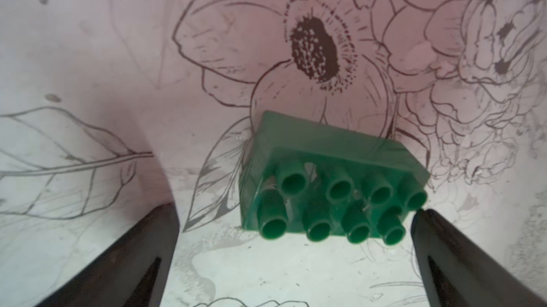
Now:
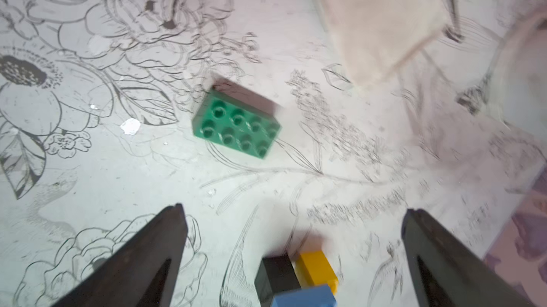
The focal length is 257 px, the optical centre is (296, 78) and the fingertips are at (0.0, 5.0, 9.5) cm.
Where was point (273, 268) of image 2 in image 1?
out of view
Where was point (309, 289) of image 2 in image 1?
out of view
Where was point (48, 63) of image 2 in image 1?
[352, 55]
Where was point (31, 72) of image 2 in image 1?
[325, 58]
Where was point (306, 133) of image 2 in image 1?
[504, 259]
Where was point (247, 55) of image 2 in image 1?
[533, 143]
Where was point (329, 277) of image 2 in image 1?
out of view
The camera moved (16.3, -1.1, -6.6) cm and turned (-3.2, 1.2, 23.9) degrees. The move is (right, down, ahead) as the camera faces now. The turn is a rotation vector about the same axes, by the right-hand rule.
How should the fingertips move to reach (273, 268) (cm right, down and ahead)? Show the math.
Match in image 1: out of view, so can't triangulate
Estimated depth: about 26.8 cm
Right of the camera: about -2.4 cm
Down from the camera: about 18.6 cm
Offset = (right, down, depth) - fingertips = (-2.4, 18.6, 26.8) - (0.0, 5.0, 9.5) = (-2.4, 13.6, 17.3) cm
Between the fingers? no
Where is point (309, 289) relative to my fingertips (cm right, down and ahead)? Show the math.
Match in image 1: out of view, so can't triangulate
Estimated depth: about 25.9 cm
Right of the camera: about 1.3 cm
Down from the camera: about 20.1 cm
Offset = (right, down, depth) - fingertips = (1.3, 20.1, 25.9) - (0.0, 5.0, 9.5) = (1.3, 15.1, 16.4) cm
Between the fingers? no
